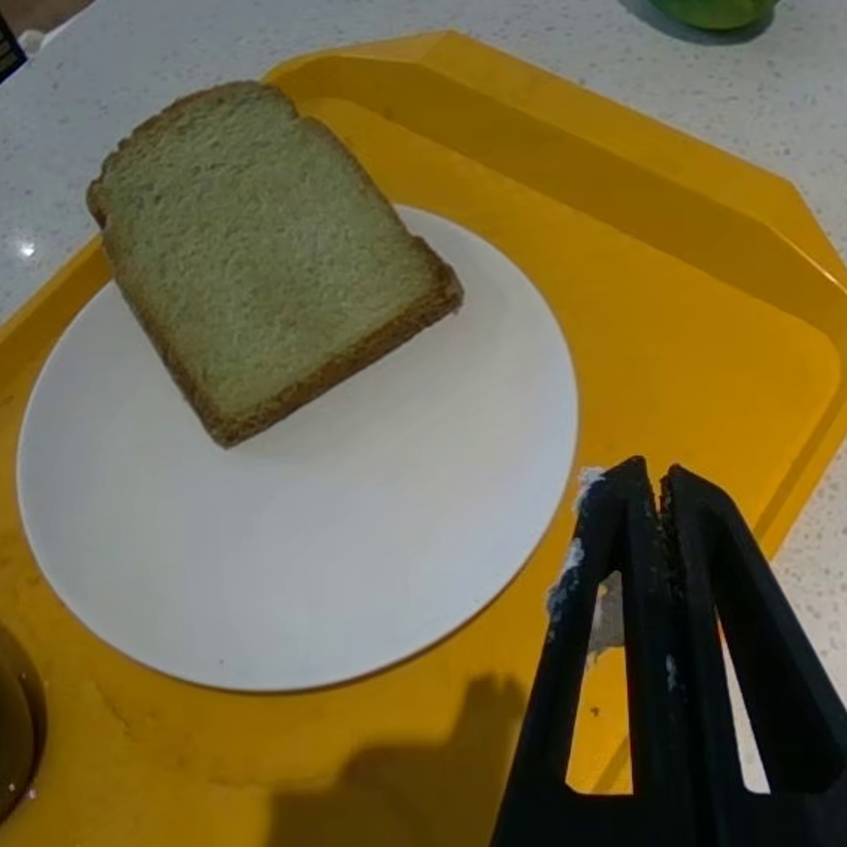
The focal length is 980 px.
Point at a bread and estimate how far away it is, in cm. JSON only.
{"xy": [275, 274], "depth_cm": 35.8}
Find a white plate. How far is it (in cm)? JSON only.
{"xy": [275, 560], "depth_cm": 34.2}
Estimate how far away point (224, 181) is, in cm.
36.9
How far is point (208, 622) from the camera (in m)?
0.331
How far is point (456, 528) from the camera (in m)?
0.345
